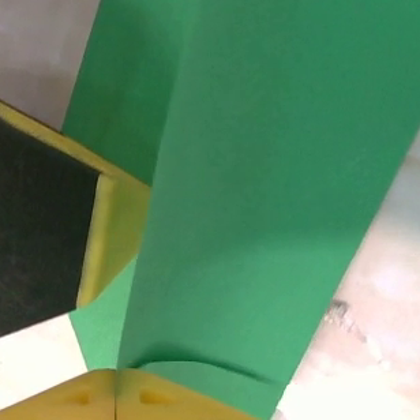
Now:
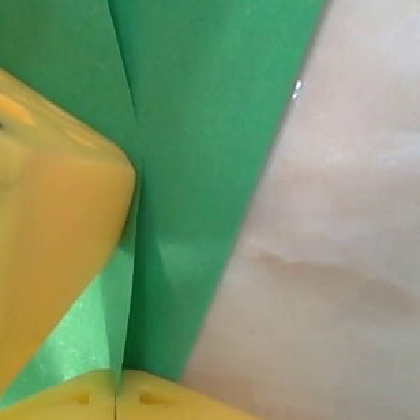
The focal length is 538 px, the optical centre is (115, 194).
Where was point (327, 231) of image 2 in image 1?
out of view
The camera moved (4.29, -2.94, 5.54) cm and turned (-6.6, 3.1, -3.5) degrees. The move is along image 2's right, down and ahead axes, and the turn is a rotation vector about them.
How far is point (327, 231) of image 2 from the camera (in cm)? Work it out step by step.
In image 1: out of view, so can't triangulate
Estimated depth ≈ 7.2 cm
